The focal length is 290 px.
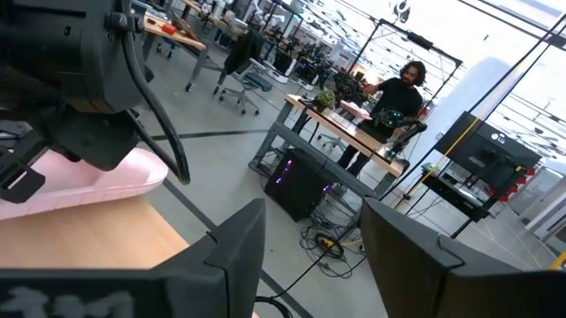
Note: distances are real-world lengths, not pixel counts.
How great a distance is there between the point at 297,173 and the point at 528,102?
4.276 m

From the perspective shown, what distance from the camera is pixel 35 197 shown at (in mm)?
283

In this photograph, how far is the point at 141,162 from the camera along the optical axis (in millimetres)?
398

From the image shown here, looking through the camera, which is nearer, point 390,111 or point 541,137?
point 390,111

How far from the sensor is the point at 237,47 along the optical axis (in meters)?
3.777

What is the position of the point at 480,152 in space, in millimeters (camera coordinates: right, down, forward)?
(1487, -63, 2141)

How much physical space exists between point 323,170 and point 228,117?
1741mm

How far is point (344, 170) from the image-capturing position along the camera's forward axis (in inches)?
98.55

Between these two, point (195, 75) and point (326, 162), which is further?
point (195, 75)

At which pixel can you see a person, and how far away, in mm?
[394, 97], 2915 mm

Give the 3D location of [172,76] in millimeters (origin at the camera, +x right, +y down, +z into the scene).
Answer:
(-1512, -1137, 3823)

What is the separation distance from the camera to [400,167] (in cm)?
245.0

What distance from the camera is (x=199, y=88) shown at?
3994mm

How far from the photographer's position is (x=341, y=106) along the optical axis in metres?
2.849

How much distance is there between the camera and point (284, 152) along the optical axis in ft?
9.453

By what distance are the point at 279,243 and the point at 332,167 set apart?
0.806 meters

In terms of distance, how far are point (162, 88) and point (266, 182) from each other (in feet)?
5.755

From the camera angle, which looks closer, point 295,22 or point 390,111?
point 390,111
